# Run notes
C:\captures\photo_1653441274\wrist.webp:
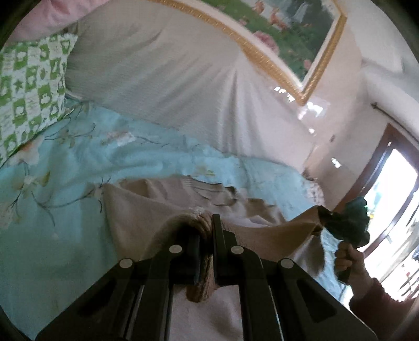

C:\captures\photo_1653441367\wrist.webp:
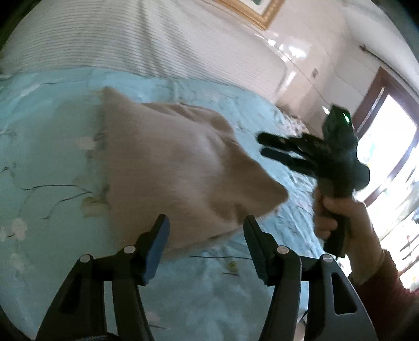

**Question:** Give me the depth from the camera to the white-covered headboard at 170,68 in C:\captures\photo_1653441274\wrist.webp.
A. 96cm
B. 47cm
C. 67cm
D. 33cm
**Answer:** D. 33cm

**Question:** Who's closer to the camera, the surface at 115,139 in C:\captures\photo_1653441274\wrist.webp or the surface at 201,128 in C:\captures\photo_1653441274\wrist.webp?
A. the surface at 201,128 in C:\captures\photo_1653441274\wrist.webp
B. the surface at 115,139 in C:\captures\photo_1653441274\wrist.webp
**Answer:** B. the surface at 115,139 in C:\captures\photo_1653441274\wrist.webp

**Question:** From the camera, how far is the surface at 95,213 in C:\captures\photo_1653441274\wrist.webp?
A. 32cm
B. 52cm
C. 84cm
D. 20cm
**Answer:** D. 20cm

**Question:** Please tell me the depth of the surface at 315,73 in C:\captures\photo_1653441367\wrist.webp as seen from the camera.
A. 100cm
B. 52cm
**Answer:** A. 100cm

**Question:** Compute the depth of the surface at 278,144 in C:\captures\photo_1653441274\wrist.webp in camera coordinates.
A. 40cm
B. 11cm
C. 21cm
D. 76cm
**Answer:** D. 76cm

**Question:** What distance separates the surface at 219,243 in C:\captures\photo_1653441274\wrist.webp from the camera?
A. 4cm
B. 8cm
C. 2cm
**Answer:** B. 8cm

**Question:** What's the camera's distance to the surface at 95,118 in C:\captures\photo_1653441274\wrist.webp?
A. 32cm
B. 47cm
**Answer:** A. 32cm

